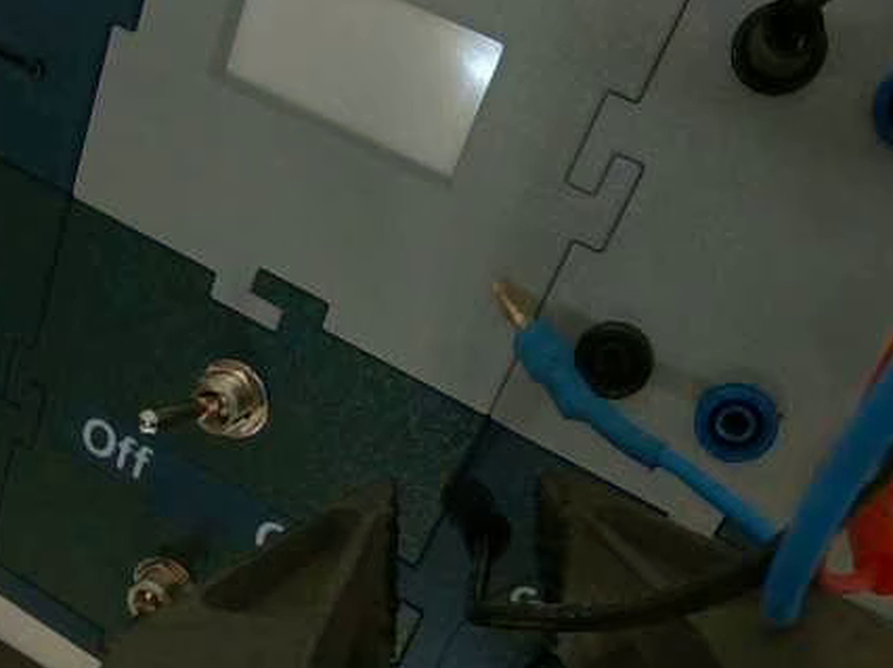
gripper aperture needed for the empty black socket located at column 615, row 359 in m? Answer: 0.014 m.
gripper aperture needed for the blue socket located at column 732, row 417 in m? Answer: 0.014 m.
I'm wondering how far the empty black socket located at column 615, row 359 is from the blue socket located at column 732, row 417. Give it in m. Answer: 0.023 m.
